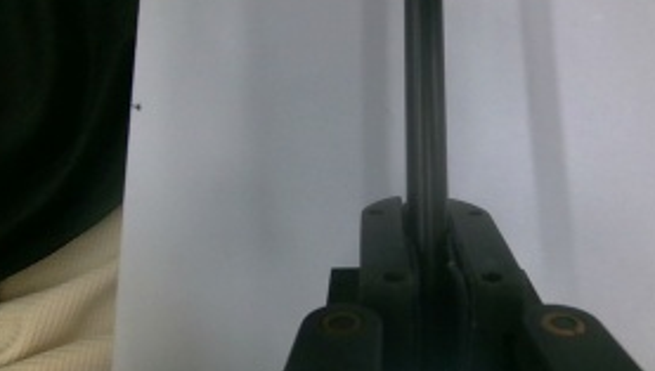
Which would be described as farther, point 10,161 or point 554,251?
point 10,161

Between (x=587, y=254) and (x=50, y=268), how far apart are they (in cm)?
19.6

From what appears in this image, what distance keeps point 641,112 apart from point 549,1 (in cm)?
4.2

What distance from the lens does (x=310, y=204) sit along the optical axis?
149 millimetres

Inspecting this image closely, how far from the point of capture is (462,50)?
0.488ft

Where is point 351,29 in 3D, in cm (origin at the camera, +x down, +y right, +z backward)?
(-4.7, 0.8, -15.6)

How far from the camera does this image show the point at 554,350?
0.060m

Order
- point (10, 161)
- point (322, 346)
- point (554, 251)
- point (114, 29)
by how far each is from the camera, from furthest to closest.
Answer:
point (114, 29) > point (10, 161) > point (554, 251) > point (322, 346)

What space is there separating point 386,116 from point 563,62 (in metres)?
0.053

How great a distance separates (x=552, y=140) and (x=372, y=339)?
0.327ft

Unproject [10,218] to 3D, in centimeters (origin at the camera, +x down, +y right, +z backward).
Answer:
(1.3, -11.8, -20.2)

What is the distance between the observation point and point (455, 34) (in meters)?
0.150

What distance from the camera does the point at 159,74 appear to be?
16.3cm

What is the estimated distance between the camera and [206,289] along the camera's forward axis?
0.494ft

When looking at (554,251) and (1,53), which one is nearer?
(554,251)

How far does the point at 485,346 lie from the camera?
0.072 meters

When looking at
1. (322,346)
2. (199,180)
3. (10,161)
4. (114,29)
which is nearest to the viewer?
(322,346)

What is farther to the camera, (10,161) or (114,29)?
(114,29)

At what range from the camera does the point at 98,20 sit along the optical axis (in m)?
0.238

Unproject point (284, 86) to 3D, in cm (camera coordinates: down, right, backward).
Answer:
(-2.9, -1.2, -15.7)

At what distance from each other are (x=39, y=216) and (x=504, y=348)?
0.191 m

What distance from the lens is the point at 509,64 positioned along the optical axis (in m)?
0.145
